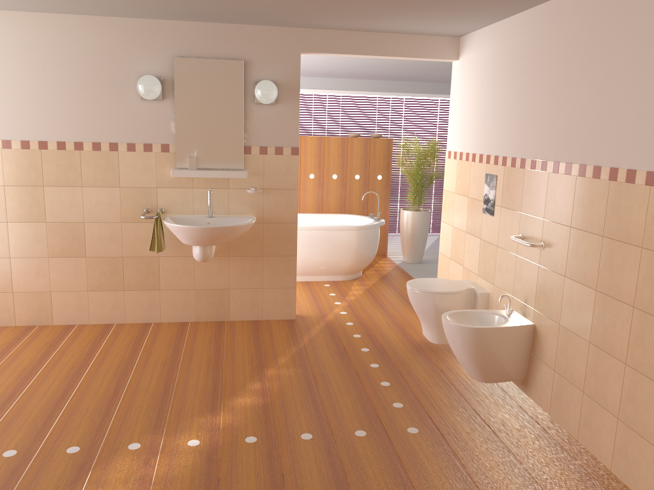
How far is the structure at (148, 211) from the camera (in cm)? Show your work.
Edges: (142, 213), (163, 213)
Real span ≈ 15.3 cm
Span in the image = 163 - 142 = 21 px
Focal length ≈ 570 px
Depth = focal length × real span / span in the image = 570 × 15.3 / 21 = 415.3 cm
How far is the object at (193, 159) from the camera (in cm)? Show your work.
Edges: (195, 150), (195, 170)
Real span ≈ 15.0 cm
Span in the image = 170 - 150 = 20 px
Depth = focal length × real span / span in the image = 570 × 15.0 / 20 = 427.5 cm
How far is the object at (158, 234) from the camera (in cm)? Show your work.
Edges: (160, 212), (153, 251)
Real span ≈ 29.3 cm
Span in the image = √((160 - 153)² + (251 - 212)²) = 40 px
Depth = focal length × real span / span in the image = 570 × 29.3 / 40 = 417.5 cm
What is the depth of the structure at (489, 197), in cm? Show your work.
Edges: (491, 174), (487, 214)
Real span ≈ 27.8 cm
Span in the image = √((491 - 487)² + (214 - 174)²) = 40 px
Depth = focal length × real span / span in the image = 570 × 27.8 / 40 = 396.1 cm
